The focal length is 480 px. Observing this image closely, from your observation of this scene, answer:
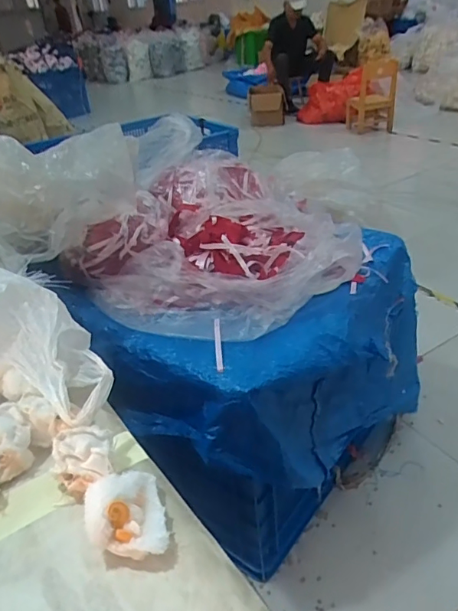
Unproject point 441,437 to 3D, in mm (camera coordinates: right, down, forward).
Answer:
(565, 352, 1281)

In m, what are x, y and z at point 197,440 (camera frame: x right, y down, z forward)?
(-0.053, 0.227, 0.809)

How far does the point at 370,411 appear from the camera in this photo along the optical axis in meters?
1.090

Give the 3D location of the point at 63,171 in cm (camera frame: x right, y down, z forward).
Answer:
(-30.1, -24.5, 87.8)

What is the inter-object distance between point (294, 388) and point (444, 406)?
0.713 meters

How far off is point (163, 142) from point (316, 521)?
99.4 centimetres

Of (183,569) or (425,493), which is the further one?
(425,493)

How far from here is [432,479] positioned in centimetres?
117.3

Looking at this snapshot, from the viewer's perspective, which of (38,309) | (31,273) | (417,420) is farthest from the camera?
(417,420)

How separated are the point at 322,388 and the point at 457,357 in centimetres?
77.1

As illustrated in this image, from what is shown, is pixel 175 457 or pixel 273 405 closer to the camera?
pixel 273 405

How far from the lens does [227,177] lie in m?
1.129

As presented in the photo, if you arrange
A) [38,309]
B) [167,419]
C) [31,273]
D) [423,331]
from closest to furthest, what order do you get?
[38,309] < [31,273] < [167,419] < [423,331]

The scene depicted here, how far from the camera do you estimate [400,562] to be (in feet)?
3.322

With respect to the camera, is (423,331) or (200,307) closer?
(200,307)

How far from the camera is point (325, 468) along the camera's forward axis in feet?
3.054

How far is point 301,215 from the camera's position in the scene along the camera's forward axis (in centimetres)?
99.5

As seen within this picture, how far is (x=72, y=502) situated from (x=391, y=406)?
0.923 m

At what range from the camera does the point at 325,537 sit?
3.520 ft

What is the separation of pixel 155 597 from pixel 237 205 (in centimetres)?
86.2

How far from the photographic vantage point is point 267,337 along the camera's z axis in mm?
832

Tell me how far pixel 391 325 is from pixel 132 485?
0.806 m

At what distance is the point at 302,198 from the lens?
5.907ft
